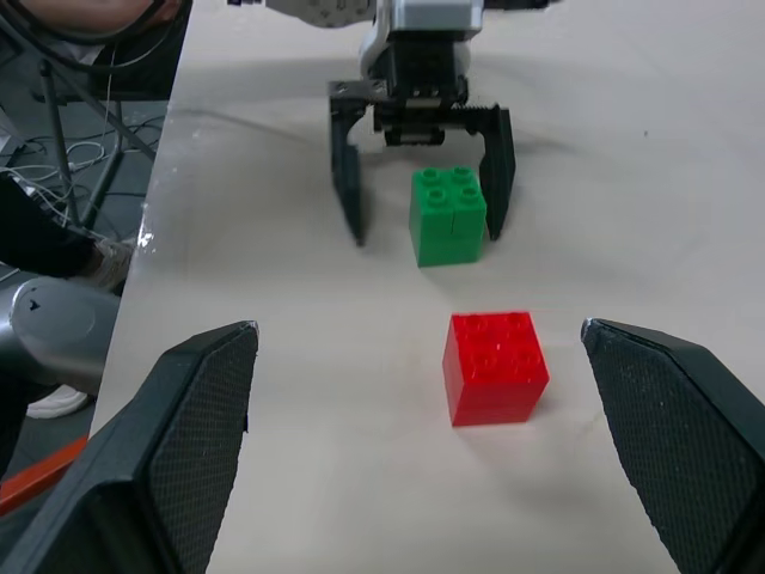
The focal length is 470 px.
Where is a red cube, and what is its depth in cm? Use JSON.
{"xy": [495, 371], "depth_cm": 16.7}
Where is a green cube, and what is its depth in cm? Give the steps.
Position in the image: (447, 208)
Endpoints: (448, 170), (448, 263)
Size in the image = 263 - 170 = 93 px
Physical size ≈ 4.6 cm
Distance from the camera = focal length * physical size / size in the image = 470 * 4.6 / 93 = 23.2 cm
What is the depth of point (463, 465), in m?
0.180
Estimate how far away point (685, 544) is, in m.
0.070
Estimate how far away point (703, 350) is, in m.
0.075
